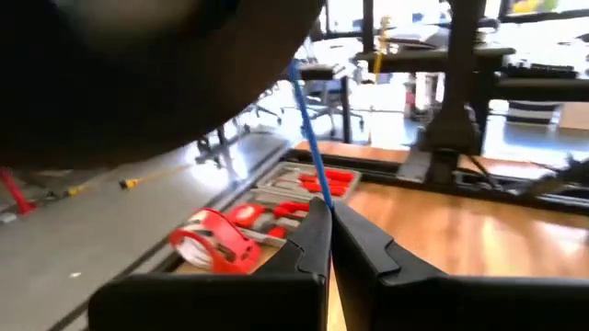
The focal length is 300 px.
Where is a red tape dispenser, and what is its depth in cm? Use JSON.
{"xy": [209, 242], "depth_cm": 43.9}
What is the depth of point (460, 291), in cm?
3.4
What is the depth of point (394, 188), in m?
0.583
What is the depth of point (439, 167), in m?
0.574
